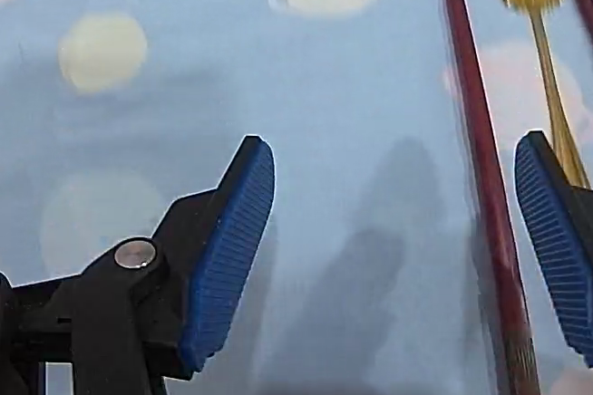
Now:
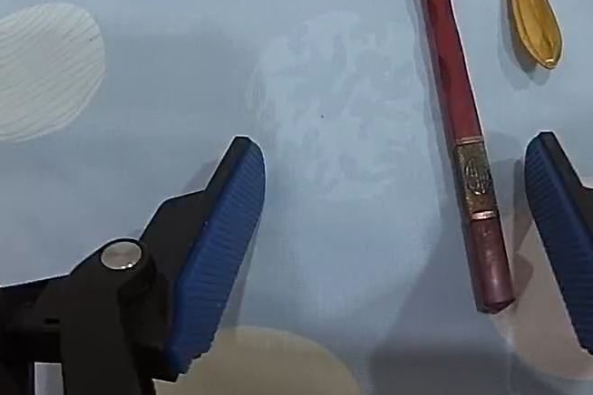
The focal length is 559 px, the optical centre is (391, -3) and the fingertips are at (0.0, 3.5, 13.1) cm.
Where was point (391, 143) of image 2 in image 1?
[448, 329]
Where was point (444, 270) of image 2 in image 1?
out of view
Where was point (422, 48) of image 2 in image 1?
[476, 240]
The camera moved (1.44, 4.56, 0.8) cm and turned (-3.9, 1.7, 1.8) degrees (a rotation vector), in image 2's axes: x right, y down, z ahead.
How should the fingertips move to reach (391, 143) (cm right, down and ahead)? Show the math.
Match in image 1: (448, 329)
Lens distortion: too large to triangulate
Depth by eye ≈ 12.8 cm
Right of the camera = (x − centre x) × depth ÷ focal length = (391 − 391) × 12.8 ÷ 559 = 0.0 cm
Down from the camera = (y − centre y) × depth ÷ focal length = (143 − (-3)) × 12.8 ÷ 559 = 3.3 cm
Offset = (right, down, depth) − fingertips = (0.0, 3.3, 12.8) − (0.0, 3.5, 13.1) = (0.0, -0.2, -0.3) cm
Between the fingers? yes
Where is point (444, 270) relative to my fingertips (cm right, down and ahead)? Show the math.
Match in image 1: out of view, so can't triangulate
Depth by eye ≈ 11.1 cm
Right of the camera ≈ 1.2 cm
Down from the camera ≈ 5.9 cm
Offset = (right, down, depth) − fingertips = (1.2, 5.9, 11.1) − (0.0, 3.5, 13.1) = (1.2, 2.4, -2.0) cm
Between the fingers? no
